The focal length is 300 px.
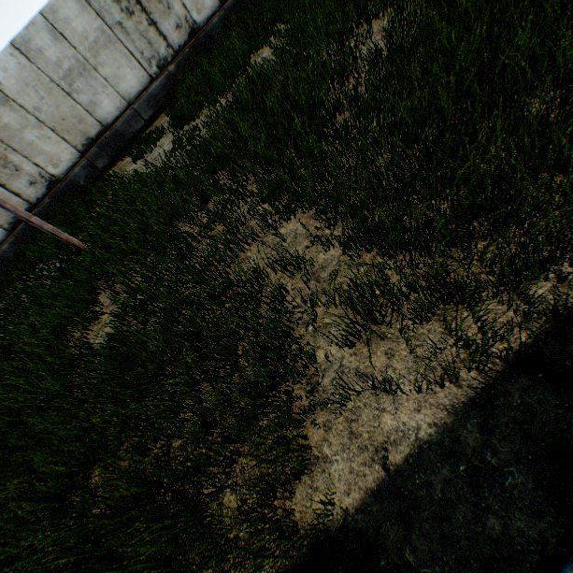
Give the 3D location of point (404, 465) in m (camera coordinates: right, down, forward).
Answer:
(1.05, 1.59, 2.64)

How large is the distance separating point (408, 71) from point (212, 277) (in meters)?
4.66

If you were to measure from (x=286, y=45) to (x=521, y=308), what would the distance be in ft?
29.8

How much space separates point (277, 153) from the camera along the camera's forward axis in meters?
5.51

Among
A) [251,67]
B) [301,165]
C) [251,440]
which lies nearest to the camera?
[251,440]

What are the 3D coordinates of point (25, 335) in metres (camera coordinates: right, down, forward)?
(-6.27, 1.17, 7.30)

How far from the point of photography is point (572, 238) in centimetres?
262

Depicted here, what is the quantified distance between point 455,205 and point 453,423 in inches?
84.5

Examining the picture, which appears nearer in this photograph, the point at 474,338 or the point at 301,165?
the point at 474,338

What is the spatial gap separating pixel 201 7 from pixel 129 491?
14114 mm

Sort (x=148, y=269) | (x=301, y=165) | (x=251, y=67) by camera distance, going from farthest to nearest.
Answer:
(x=251, y=67) → (x=148, y=269) → (x=301, y=165)

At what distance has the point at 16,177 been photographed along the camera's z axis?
9991 millimetres

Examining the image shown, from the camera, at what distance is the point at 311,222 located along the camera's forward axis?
15.3 ft

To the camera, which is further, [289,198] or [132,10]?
[132,10]

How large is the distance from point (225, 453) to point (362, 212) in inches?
131

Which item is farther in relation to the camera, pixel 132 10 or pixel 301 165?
pixel 132 10

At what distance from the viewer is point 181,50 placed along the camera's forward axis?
1082 cm

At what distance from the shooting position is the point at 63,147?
33.7 ft

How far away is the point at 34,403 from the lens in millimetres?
5653

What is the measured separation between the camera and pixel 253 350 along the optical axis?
11.3ft

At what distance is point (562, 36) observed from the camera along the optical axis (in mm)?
3498

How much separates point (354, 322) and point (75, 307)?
6.62m

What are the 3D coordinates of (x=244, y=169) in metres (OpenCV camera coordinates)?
(-0.84, -2.35, 6.03)
